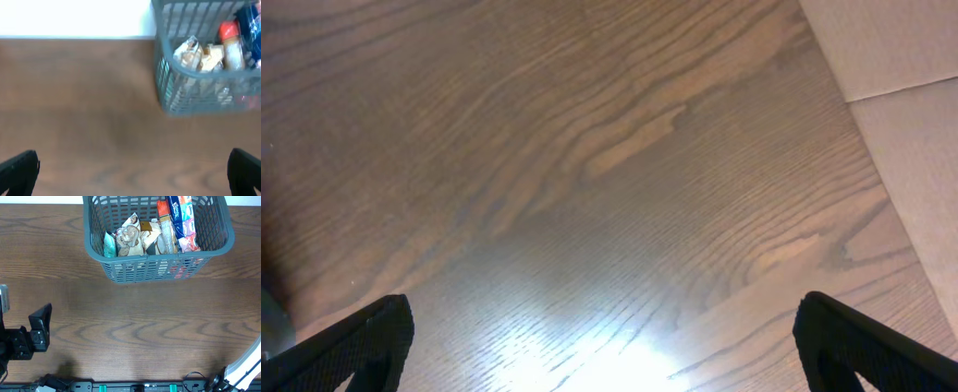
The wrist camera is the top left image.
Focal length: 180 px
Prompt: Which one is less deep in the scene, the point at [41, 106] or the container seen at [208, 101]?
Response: container seen at [208, 101]

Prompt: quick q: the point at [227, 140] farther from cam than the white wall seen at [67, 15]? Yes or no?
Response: no

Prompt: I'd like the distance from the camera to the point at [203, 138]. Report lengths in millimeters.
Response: 560

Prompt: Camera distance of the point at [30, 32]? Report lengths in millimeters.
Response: 741

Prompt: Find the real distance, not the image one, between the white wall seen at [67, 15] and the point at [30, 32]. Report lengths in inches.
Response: 7.9

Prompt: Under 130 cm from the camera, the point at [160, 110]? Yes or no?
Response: yes

